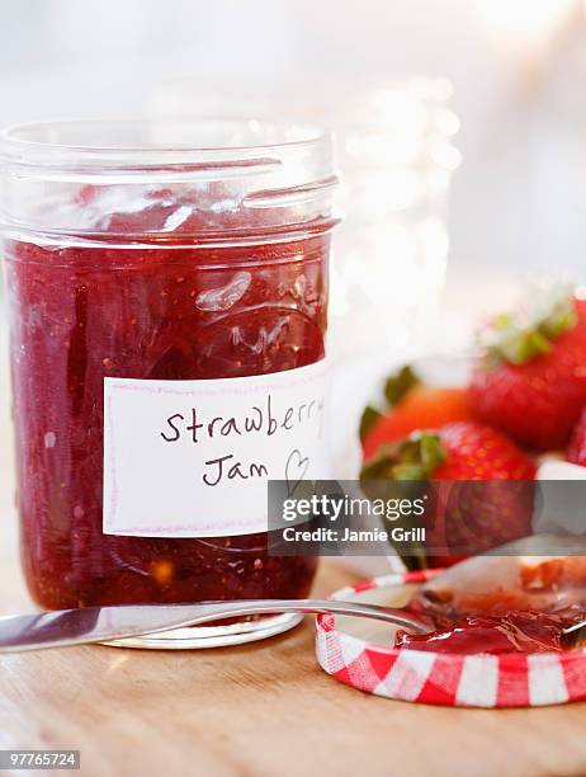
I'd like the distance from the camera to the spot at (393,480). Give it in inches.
Roughly 18.6 in
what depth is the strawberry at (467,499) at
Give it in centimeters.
Roughly 47.3 cm
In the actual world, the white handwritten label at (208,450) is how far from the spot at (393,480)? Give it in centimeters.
Roughly 6.9 cm
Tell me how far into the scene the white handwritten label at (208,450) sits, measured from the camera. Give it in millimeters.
Roughly 419 mm
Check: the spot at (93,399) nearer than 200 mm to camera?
No
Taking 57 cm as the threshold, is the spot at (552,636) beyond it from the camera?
No
